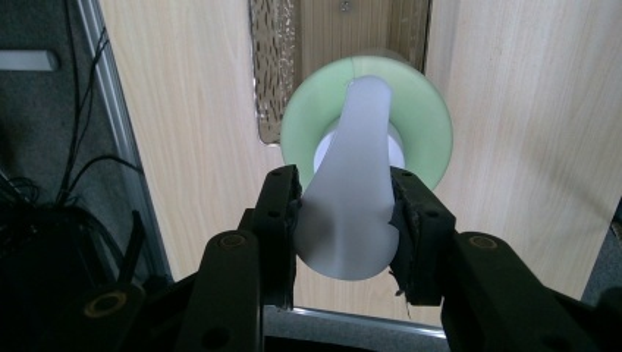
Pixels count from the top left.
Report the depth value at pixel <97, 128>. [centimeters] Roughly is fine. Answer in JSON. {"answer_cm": 123}
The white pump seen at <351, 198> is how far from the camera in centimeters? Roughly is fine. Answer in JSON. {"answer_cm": 9}
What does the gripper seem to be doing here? Gripping a white pump top
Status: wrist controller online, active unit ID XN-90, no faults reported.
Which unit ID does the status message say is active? XN-90
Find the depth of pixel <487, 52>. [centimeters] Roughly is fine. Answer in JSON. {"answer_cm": 32}
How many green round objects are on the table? One
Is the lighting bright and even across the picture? No, it is fairly dim and uneven, with the floor and gripper quite dark.
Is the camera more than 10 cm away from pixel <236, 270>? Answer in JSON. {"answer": false}
